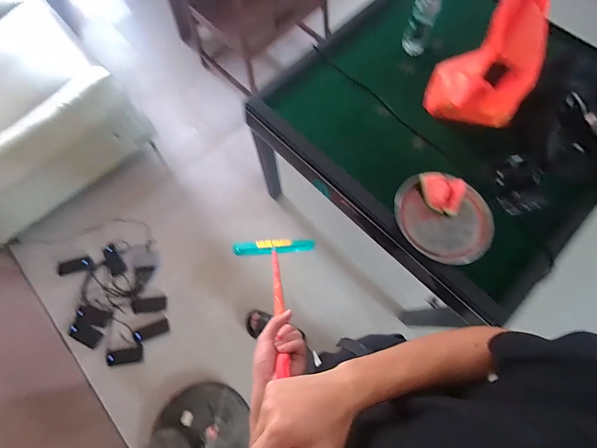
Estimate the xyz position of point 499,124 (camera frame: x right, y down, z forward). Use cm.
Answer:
(57.7, -28.8, 91.3)

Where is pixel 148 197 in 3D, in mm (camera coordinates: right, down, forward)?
(-776, -138, 1642)

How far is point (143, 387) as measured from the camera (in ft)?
4.598

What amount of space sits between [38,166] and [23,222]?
0.295m

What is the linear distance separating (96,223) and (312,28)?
1.556 m

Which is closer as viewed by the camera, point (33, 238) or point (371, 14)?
point (371, 14)

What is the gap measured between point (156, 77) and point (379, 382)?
229.9cm

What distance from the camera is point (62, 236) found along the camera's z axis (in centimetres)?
156.7

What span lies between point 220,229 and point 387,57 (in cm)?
108.7

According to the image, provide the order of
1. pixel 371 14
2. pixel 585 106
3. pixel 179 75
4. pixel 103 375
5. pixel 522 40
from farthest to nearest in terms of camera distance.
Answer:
pixel 179 75
pixel 103 375
pixel 371 14
pixel 585 106
pixel 522 40

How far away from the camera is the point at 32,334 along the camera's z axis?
117.3 centimetres

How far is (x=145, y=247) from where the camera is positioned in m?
1.599

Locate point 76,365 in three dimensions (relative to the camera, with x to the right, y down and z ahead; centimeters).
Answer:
(-96.8, 61.7, 141.2)

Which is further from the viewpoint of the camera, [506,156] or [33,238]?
[33,238]

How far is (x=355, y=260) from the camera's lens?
1.911m

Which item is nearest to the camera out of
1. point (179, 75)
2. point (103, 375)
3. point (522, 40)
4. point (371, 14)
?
point (522, 40)

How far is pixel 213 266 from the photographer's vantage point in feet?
5.297

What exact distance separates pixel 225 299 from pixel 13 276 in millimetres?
974

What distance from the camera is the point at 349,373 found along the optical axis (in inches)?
14.21

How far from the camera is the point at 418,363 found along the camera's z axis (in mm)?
373

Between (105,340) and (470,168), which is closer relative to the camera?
(470,168)

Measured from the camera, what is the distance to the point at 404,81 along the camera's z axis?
106.1cm

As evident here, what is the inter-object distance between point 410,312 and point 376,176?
67.2 cm
